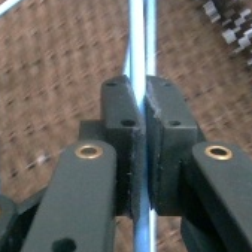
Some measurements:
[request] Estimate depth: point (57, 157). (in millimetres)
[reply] About 205mm
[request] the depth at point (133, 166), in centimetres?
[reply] About 8.8cm
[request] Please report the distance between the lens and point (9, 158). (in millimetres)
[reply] About 199mm
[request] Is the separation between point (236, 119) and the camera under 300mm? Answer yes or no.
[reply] Yes
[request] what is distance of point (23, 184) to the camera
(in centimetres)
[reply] About 19.3cm
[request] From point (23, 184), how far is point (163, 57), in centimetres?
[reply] About 14.1cm
